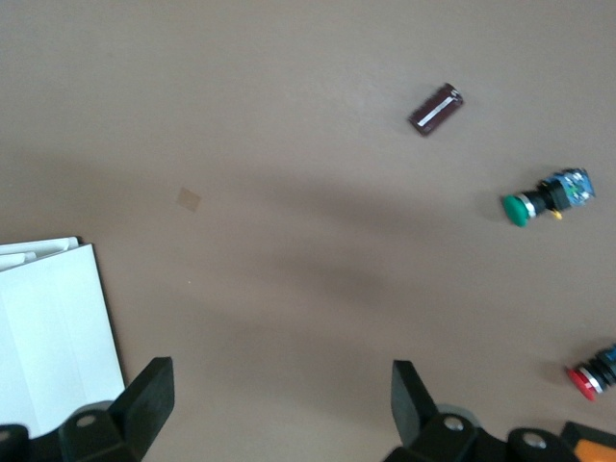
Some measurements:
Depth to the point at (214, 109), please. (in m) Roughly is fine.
Around 0.45 m.
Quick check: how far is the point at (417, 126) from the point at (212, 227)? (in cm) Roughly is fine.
Around 28 cm.
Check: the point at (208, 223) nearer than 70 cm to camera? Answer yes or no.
Yes.
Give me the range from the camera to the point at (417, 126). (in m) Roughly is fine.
Around 0.40 m.
